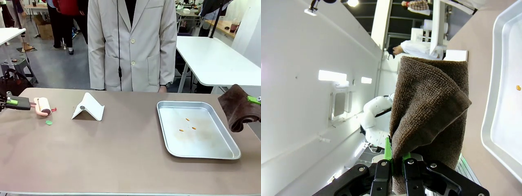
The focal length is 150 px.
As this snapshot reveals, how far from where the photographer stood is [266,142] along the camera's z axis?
129.2cm

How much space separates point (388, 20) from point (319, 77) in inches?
165.21

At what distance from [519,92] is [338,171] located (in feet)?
12.564

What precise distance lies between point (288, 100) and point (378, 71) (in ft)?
13.743

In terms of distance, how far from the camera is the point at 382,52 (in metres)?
5.569

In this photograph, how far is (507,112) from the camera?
0.920 ft

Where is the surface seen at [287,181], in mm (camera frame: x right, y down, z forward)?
(-1533, 1187, 1576)

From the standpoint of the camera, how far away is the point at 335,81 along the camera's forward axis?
113.70 inches

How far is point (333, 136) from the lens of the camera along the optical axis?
3.024 metres

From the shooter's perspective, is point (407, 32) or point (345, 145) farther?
point (407, 32)

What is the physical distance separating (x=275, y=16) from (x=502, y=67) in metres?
2.141

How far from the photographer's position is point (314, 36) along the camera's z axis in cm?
203.2

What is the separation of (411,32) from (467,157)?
5784mm

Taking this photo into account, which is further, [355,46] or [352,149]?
[352,149]

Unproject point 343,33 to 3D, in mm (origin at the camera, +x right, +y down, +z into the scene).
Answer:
(-1041, -1472, 2926)

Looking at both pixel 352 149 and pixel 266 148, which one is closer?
pixel 266 148

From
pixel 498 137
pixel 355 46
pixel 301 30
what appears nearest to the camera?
pixel 498 137

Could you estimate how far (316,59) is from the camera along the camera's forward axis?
220.6 cm

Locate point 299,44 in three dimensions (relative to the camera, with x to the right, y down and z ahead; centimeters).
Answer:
(-132.5, -81.3, 176.3)

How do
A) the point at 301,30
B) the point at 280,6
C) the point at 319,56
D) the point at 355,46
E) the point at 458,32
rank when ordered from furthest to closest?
1. the point at 355,46
2. the point at 319,56
3. the point at 301,30
4. the point at 280,6
5. the point at 458,32

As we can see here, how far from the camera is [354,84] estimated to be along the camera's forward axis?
12.629 feet

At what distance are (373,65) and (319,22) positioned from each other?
3.157m

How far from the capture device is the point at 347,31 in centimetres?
304.7
